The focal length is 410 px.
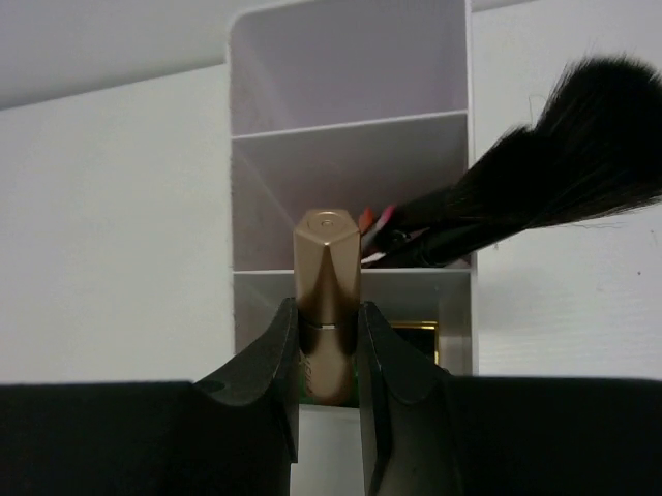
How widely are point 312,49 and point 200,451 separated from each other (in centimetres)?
17.3

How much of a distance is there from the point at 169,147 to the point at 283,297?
0.783 feet

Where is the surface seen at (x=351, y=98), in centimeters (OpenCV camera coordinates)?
(0.6, -7.6, 19.9)

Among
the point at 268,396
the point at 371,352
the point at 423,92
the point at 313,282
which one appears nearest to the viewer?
the point at 268,396

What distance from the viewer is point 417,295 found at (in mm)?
166

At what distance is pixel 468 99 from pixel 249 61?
0.317 ft

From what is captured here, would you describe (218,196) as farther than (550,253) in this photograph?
Yes

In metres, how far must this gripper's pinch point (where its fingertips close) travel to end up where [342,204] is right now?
0.070

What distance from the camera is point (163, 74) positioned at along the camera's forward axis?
0.407 metres

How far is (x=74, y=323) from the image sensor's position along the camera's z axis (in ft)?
0.946

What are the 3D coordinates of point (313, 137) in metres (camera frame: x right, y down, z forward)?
(-0.010, -0.046, 0.161)

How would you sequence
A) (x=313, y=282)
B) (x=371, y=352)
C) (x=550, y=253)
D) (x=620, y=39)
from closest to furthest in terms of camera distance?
(x=371, y=352) < (x=313, y=282) < (x=550, y=253) < (x=620, y=39)

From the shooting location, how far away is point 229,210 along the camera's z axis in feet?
0.542

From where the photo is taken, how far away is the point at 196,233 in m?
0.298

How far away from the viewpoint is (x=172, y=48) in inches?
14.89

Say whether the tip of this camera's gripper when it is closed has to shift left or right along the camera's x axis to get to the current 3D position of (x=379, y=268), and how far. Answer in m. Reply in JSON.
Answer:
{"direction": "right", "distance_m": 0.018}

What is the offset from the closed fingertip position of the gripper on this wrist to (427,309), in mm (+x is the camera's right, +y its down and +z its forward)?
(42, 4, 32)

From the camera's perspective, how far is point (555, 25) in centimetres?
30.1

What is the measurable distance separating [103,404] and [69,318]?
0.315 m

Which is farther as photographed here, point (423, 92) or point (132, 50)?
point (132, 50)

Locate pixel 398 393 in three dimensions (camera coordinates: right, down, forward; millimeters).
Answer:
(10, 24, 69)

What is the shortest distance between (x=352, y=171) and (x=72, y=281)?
9.95 inches

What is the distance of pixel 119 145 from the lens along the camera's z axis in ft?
1.212

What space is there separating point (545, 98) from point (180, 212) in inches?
10.81

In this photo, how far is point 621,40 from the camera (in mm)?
280

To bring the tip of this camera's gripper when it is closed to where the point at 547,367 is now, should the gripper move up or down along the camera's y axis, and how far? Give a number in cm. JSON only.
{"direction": "down", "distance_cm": 3.5}
